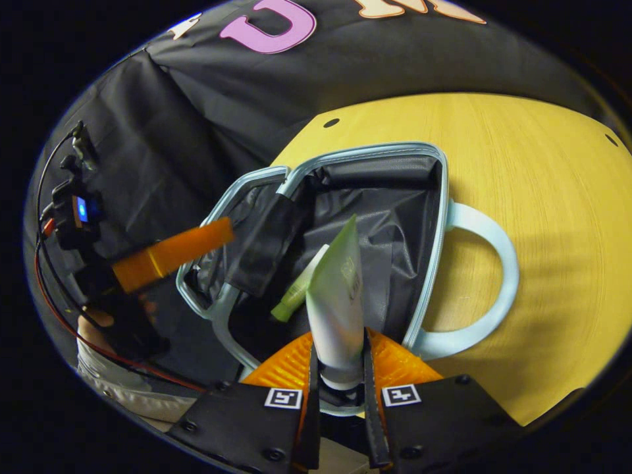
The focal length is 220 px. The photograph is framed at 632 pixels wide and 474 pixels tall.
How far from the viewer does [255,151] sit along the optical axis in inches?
36.12

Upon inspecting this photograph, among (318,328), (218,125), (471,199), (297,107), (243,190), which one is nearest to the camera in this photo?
(318,328)

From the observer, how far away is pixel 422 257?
0.730 feet

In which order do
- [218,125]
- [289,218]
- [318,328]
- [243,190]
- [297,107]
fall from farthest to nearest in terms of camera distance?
1. [218,125]
2. [297,107]
3. [243,190]
4. [289,218]
5. [318,328]

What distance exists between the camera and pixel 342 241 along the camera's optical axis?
102 mm

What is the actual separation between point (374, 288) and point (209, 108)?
100.2cm

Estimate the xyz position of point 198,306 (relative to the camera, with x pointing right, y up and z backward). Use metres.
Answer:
(-0.198, -0.127, -0.293)

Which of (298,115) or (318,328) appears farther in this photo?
(298,115)

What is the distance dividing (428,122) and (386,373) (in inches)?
19.60

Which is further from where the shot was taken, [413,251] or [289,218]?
[289,218]

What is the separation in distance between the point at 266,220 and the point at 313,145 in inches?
15.37

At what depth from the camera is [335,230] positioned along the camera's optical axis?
1.045ft

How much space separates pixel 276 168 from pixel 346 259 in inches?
13.88

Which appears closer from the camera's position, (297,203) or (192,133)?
(297,203)

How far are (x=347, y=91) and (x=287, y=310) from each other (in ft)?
2.329

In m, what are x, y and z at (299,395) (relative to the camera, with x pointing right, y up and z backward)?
(-0.009, -0.073, -0.062)

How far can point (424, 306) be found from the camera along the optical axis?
13.7 centimetres

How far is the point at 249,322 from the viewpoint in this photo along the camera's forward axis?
26.9 centimetres

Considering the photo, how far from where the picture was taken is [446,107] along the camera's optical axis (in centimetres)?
34.3

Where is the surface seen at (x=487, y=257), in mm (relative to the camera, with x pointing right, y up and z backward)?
(192, -25, -179)

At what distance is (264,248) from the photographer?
0.283m

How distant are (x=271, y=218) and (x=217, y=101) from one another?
79.1 centimetres

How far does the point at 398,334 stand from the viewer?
19.4cm
